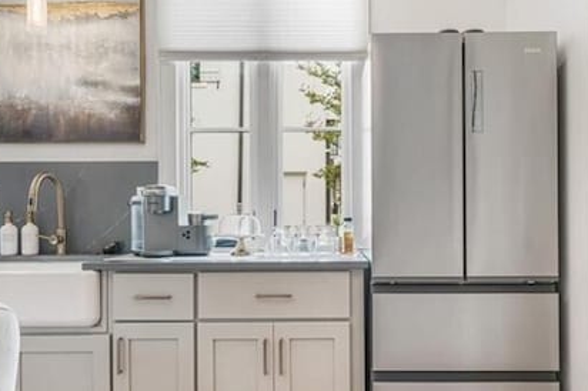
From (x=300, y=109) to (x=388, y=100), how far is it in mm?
934

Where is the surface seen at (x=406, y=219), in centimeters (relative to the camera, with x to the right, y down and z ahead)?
(43, 9, 244)

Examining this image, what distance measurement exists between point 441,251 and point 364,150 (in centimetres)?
83

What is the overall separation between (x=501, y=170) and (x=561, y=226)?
1.11 ft

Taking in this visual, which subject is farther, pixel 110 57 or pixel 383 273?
pixel 110 57

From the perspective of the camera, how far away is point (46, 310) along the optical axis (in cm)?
256

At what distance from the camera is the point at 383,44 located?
2476 mm

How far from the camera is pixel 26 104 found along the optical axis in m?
3.26

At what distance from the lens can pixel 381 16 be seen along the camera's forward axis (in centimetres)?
322

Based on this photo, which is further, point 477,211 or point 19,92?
point 19,92

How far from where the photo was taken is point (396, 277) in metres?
2.43

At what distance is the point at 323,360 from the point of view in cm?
253

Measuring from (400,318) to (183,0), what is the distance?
189 cm

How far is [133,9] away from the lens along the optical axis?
3.27 metres

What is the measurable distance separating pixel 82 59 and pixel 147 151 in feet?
1.81

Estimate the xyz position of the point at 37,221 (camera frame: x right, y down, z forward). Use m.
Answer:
(-1.27, 0.13, 3.26)

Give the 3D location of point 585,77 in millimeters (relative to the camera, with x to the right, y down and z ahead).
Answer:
(1029, -414, 2252)

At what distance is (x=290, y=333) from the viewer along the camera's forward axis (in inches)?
100

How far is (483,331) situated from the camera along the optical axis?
2.40 m

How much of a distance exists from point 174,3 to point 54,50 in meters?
0.64

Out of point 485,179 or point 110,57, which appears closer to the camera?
point 485,179
